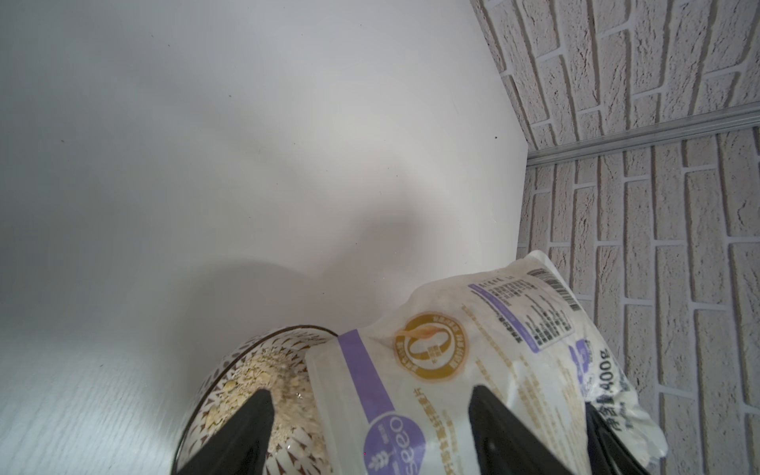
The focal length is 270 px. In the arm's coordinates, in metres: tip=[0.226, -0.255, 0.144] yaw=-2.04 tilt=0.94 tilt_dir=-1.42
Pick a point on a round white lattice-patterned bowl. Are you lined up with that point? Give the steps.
Round white lattice-patterned bowl: at (215, 404)
Where the gripper would land if lowered straight down: (273, 343)
Offset right in the picture ~ -0.028 m
Offset up in the picture ~ -0.021 m
Picture right, in the arm's axes = (cos(yaw), sin(yaw)) = (cos(-2.04), sin(-2.04)) = (-0.452, -0.892)
Picture up, in the arm's axes = (-sin(yaw), cos(yaw)) = (0.892, -0.452)
Move = offset right * picture right + offset up * picture up = -0.028 * (-0.452, -0.892) + (-0.021) * (0.892, -0.452) = (-0.006, 0.034) m
Target = tip + move = (0.226, -0.255) + (-0.006, 0.034) = (0.220, -0.221) m
Length of the move = sqrt((-0.006)**2 + 0.034**2) = 0.035 m
Lined up (within 0.02 m)? 0.035 >= 0.02, so no
